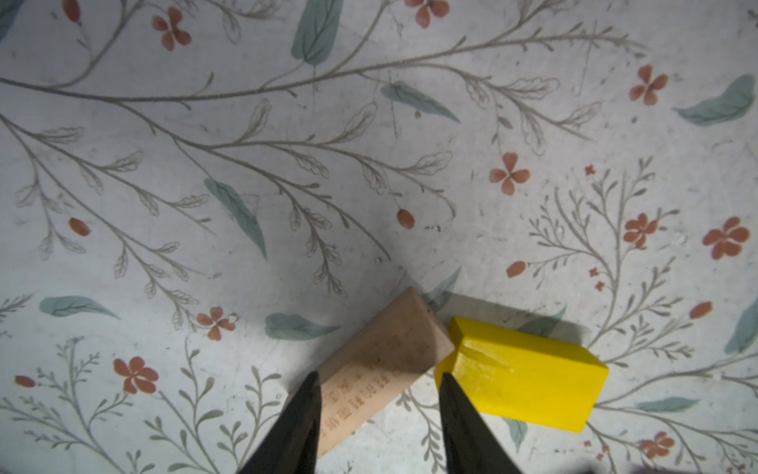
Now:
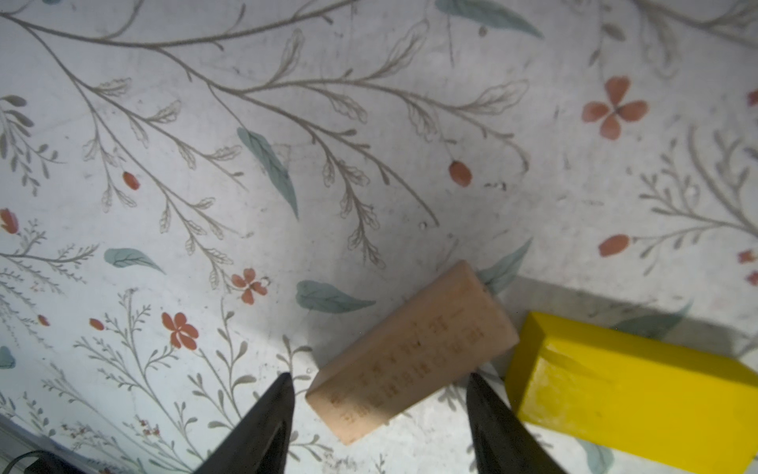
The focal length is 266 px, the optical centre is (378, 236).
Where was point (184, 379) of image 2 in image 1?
[139, 425]
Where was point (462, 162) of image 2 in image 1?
[407, 210]
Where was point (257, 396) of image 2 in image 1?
[224, 429]
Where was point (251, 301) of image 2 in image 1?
[218, 337]
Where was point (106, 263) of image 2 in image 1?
[42, 313]
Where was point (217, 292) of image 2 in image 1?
[180, 333]
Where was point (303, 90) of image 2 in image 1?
[270, 149]
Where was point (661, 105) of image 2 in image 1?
[537, 172]
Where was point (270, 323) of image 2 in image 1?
[238, 356]
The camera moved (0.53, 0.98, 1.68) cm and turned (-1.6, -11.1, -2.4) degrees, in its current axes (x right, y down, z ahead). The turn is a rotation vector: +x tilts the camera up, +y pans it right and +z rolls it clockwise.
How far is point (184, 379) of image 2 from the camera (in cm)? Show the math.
Match in image 1: (139, 425)
Lens distortion: small, but non-square pixels can throw off triangulation
Depth ≈ 12.7 cm
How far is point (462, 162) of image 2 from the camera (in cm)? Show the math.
Match in image 1: (407, 210)
Lens distortion: small
Without the rotation = (407, 210) rotated by (1.6, 11.1, 2.4) degrees = (462, 204)
Parallax in y = 204 - 162 = 42 px
Pixels from centre = 204 - 236 = -32 px
Depth = (focal length × move down - pixels from centre × move ahead) / parallax = (266 × 0.98 - (-32) × 1.68) / 42 = (260.68 - (-53.76)) / 42 = 314.44 / 42 = 7.5 cm
